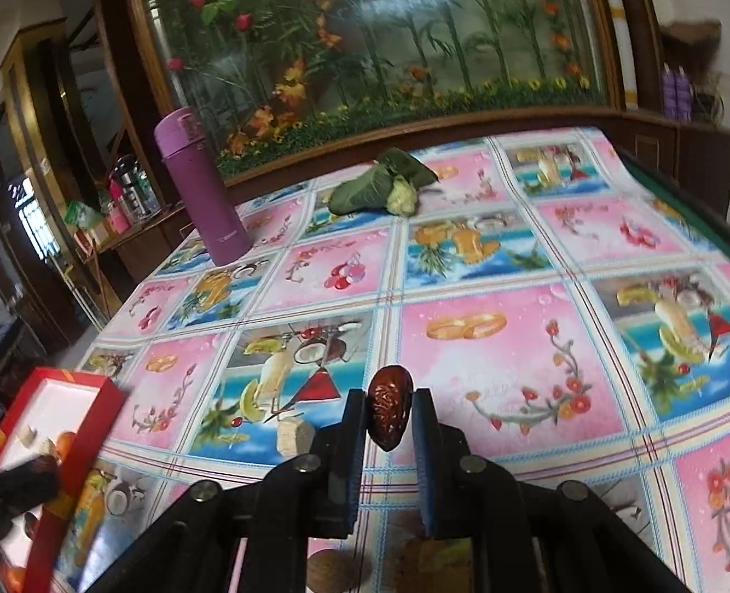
**What's the z-distance of point (295, 478) from the camera, in inches? Leave out the unit.**
2.7

**distance camera point (178, 275)
(Unit: inches) Leave out the unit.**
18.0

**camera to point (195, 559) distance pls
(Unit: inches) Leave out the unit.**
1.7

